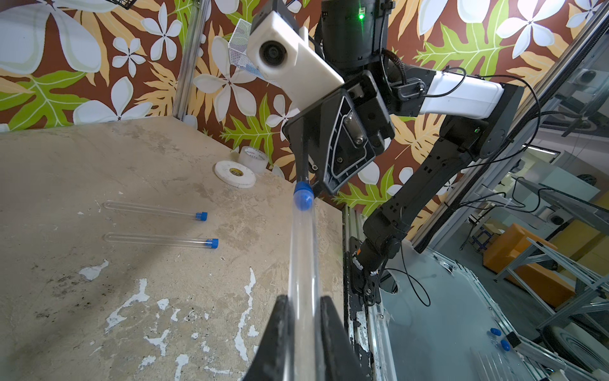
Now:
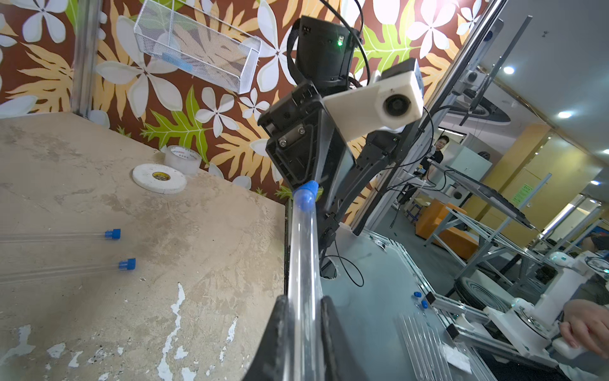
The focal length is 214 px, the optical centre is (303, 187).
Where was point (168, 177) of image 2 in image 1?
[242, 173]
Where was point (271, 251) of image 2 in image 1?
[329, 253]
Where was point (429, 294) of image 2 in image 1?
[511, 335]
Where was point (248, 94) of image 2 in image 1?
hidden
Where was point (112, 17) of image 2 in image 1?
[210, 37]
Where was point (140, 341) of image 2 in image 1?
[221, 312]
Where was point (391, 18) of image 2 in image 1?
[478, 16]
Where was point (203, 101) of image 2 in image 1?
[274, 107]
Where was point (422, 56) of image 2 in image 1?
[515, 56]
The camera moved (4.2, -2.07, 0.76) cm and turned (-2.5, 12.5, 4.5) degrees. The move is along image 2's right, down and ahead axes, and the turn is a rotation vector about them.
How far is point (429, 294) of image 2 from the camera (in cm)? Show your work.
Same point in image 1: (511, 335)
Lens distortion: small, but non-square pixels can throw off triangulation
Depth by eye ≈ 71.5 cm
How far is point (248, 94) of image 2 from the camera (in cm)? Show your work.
Same point in image 1: hidden, so can't triangulate
Depth by eye ≈ 69.7 cm
